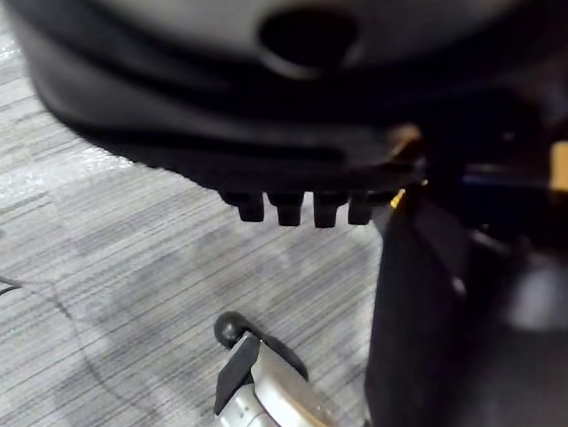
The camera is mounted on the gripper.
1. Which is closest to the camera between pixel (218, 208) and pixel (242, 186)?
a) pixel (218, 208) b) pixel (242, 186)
b)
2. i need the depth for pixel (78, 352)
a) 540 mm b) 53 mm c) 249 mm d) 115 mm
a)
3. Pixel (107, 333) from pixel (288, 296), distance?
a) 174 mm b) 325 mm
b)
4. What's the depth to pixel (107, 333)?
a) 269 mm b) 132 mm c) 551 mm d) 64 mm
c)
